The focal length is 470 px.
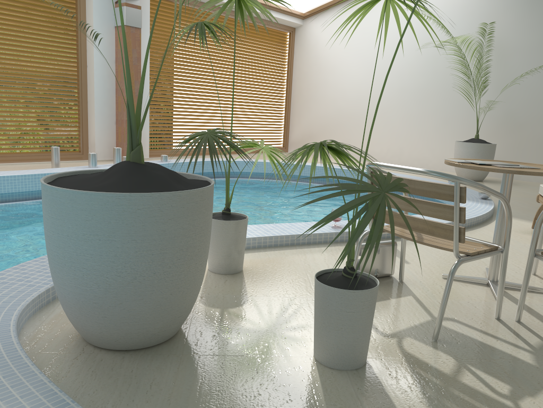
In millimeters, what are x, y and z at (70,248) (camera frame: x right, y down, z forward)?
(-700, 156, 1637)

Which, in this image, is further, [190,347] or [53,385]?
[190,347]

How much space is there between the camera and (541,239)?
3016 millimetres

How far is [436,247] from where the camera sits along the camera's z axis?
2.25m

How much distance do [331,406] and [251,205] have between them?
15.3 feet

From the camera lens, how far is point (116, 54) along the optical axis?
25.4 ft

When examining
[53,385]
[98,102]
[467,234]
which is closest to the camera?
[53,385]

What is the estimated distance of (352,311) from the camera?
171cm

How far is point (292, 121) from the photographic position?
1176 cm

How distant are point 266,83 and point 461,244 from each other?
9.63m

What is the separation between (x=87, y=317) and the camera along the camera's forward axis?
1.72 m

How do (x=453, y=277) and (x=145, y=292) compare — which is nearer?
(x=145, y=292)

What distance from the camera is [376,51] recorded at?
10.1 m

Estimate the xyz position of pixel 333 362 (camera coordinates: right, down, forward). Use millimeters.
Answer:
(235, 594, 1770)

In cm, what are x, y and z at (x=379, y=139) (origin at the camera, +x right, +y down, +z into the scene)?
(236, -140, 1024)

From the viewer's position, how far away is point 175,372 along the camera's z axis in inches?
66.8

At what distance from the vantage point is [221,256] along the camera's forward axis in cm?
272

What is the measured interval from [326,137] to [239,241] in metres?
8.73

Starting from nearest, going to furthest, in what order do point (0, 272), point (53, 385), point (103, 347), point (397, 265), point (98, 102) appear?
point (53, 385) < point (103, 347) < point (0, 272) < point (397, 265) < point (98, 102)

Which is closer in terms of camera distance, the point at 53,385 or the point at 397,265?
the point at 53,385

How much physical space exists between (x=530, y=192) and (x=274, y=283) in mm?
5812

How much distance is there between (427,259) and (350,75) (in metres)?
8.00

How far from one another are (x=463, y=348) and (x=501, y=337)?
26cm
